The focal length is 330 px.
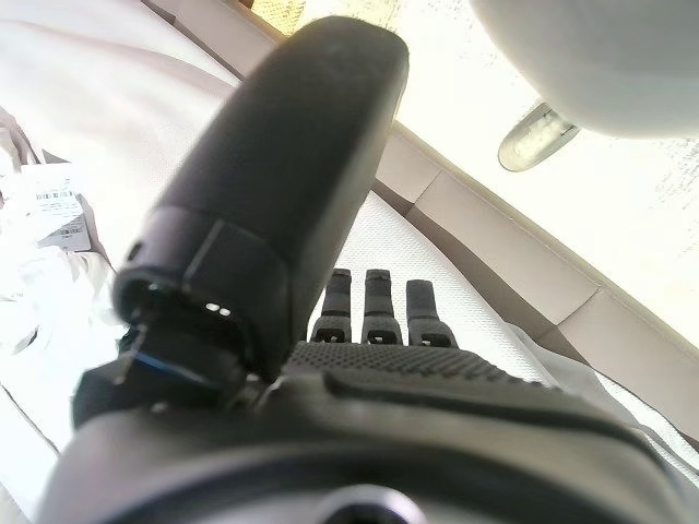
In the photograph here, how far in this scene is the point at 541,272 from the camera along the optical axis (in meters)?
0.39

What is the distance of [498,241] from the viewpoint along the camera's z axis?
39.8 cm

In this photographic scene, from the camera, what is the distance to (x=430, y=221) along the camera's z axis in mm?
405

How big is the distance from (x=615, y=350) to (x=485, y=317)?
188 mm

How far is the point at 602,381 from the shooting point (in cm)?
38.1

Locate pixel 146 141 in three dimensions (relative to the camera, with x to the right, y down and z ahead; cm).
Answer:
(-19.9, -13.6, 38.0)

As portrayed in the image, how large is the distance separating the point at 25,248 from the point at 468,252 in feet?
1.71

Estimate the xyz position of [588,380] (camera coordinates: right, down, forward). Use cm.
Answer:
(30.4, 13.7, 37.9)

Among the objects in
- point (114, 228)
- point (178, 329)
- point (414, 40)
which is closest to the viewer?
point (178, 329)

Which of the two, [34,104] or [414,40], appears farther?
[414,40]

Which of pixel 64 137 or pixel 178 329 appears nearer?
pixel 178 329

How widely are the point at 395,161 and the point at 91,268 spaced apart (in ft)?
1.24

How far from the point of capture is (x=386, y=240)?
36.4 centimetres

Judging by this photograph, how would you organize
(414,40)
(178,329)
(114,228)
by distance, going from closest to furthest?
(178,329)
(114,228)
(414,40)

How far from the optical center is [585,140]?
0.48 metres

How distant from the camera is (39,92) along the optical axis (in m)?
0.39

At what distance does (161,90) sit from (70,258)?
0.747ft

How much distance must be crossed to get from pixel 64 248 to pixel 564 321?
0.58 meters

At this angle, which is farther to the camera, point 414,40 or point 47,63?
point 414,40

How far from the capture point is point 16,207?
0.39 meters

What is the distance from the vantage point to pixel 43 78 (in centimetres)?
39.1

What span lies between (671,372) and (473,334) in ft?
0.86

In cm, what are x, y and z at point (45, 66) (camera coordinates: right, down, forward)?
(-33.1, -23.4, 39.6)
